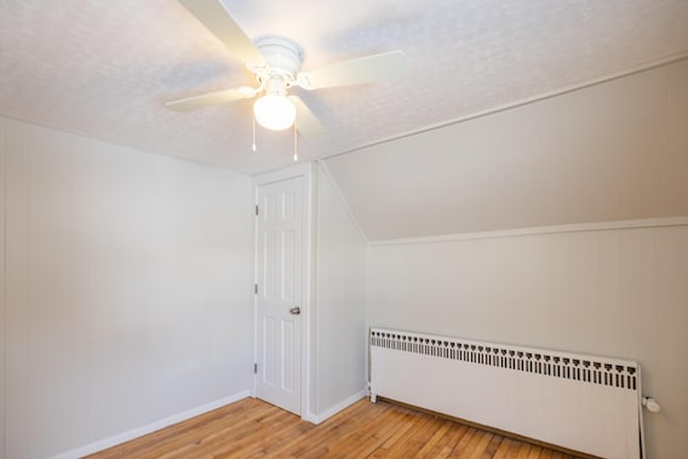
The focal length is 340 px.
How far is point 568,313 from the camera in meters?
2.43

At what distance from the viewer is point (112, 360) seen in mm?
2380

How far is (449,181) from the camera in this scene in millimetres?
2576

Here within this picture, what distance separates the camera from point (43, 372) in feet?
6.85

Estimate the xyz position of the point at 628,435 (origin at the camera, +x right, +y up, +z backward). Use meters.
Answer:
(1.71, -1.25, -2.11)

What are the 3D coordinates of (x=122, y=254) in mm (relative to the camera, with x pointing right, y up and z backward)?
(-1638, -190, -2472)

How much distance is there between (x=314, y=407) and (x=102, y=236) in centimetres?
208

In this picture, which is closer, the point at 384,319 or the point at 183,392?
the point at 183,392

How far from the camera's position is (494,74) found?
1678 millimetres

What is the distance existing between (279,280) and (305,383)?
91 cm

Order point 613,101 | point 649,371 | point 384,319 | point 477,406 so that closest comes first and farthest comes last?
1. point 613,101
2. point 649,371
3. point 477,406
4. point 384,319

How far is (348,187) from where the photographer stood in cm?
304

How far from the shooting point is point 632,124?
188 cm

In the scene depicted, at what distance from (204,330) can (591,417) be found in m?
2.90

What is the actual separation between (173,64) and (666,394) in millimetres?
3246

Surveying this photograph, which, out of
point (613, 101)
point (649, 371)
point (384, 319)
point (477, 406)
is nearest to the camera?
point (613, 101)

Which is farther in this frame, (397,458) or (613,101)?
(397,458)

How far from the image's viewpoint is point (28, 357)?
204 cm

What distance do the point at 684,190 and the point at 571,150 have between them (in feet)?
2.05

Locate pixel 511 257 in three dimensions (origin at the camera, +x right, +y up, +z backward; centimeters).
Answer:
(128, -22, -267)

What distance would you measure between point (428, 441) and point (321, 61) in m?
2.59

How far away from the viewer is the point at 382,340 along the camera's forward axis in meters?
3.13

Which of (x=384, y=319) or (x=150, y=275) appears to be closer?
(x=150, y=275)
